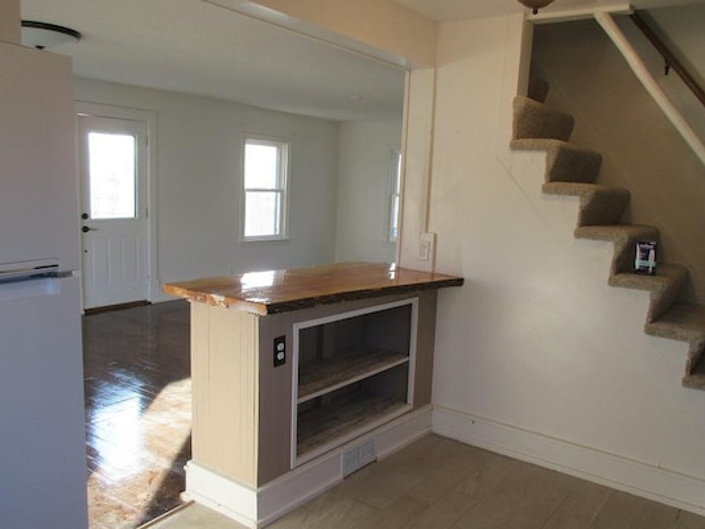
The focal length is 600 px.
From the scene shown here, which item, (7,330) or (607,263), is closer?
(7,330)

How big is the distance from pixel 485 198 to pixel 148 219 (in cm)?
429

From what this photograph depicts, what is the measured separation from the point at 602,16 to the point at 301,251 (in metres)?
5.87

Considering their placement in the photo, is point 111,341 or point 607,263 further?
point 111,341

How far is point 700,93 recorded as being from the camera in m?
2.81

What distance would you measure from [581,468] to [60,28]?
3841 millimetres

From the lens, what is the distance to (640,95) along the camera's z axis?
3229 mm

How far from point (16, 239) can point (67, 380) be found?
0.36 m

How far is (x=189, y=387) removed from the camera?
386 cm

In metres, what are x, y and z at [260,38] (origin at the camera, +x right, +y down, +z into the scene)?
(-0.57, -1.39, 3.72)

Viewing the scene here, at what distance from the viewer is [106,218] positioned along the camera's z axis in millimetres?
5930

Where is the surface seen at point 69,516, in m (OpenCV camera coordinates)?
(-0.69, 0.62, 1.46)

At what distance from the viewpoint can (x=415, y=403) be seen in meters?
3.16

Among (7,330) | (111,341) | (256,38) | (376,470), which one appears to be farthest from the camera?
(111,341)

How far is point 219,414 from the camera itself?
238 centimetres

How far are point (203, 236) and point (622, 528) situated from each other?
5.42 m

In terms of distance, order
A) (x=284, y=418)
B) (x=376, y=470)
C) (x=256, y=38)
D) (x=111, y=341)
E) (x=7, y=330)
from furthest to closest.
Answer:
(x=111, y=341), (x=256, y=38), (x=376, y=470), (x=284, y=418), (x=7, y=330)

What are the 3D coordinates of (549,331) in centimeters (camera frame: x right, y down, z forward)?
(96, 33, 289)

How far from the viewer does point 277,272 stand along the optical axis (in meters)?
2.91

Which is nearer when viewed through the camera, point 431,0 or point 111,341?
point 431,0

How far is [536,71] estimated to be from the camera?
359 cm

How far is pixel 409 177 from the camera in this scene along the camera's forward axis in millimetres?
3259

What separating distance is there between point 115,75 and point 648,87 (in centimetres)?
448
